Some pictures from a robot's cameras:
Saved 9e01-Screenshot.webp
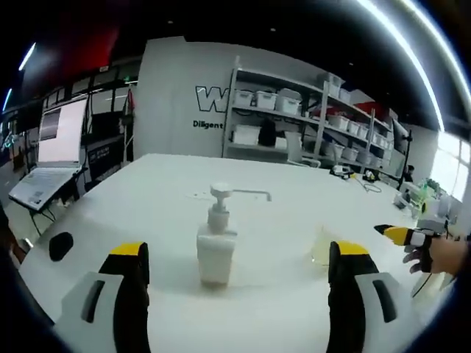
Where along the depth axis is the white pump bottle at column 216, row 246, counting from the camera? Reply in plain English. Looking through the camera, the white pump bottle at column 216, row 246 is about 0.21 m away.
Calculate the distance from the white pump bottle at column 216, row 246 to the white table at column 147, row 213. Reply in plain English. From the white pump bottle at column 216, row 246 to the white table at column 147, row 213 it is 0.33 m.
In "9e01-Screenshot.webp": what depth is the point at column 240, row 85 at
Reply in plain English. The scene depth at the point at column 240, row 85 is 2.21 m.
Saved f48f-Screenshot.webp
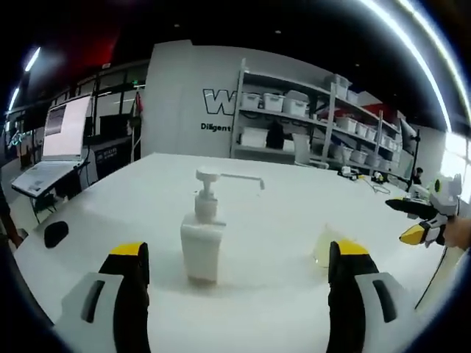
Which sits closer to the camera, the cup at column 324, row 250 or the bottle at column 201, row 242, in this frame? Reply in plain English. Looking at the cup at column 324, row 250 and the bottle at column 201, row 242, what sits nearer the lens is the bottle.
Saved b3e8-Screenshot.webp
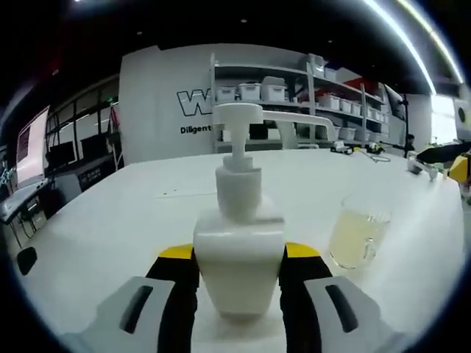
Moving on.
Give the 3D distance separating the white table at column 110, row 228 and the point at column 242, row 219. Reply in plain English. The distance separating the white table at column 110, row 228 and the point at column 242, row 219 is roughly 0.36 m.
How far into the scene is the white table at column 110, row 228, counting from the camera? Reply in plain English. The white table at column 110, row 228 is at a depth of 0.26 m.
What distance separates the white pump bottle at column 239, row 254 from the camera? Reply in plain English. The range from the camera to the white pump bottle at column 239, row 254 is 0.08 m.
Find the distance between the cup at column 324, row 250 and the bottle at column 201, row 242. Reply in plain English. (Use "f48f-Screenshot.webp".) The distance separating the cup at column 324, row 250 and the bottle at column 201, row 242 is roughly 0.26 m.
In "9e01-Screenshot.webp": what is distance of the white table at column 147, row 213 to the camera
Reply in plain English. The distance between the camera and the white table at column 147, row 213 comes out to 0.42 m.
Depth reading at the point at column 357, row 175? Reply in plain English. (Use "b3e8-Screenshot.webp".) In camera coordinates, the point at column 357, row 175 has a depth of 0.52 m.
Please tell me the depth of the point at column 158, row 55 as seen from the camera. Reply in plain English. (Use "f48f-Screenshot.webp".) As far as I can tell, the point at column 158, row 55 is 1.93 m from the camera.
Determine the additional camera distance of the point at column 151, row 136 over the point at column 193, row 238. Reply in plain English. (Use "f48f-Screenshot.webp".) Behind the point at column 193, row 238, at a greater camera distance, sits the point at column 151, row 136, by 2.22 m.
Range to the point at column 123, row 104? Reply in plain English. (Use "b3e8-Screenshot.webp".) The camera sees the point at column 123, row 104 at a depth of 1.94 m.
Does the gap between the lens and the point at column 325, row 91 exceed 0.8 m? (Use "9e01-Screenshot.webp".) Yes
